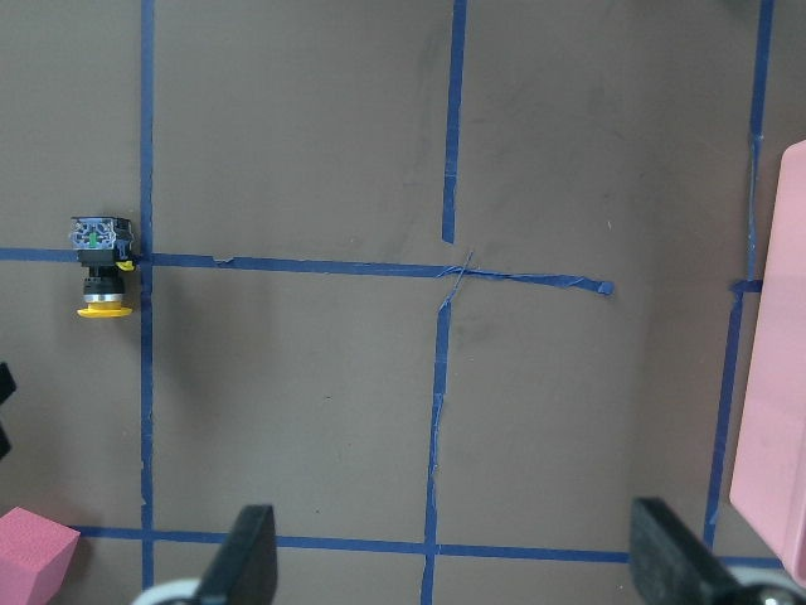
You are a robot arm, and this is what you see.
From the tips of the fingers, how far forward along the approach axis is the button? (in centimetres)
About 28.7 cm along the axis.
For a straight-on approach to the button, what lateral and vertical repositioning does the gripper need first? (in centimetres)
Correction is 24.6 cm left and 5.8 cm up.
